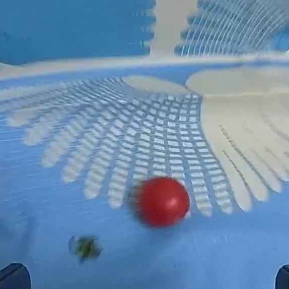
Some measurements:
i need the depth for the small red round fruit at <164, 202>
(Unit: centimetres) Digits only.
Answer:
23.1
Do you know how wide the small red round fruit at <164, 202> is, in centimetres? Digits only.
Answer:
3.2
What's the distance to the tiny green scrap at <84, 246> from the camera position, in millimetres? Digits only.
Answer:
226
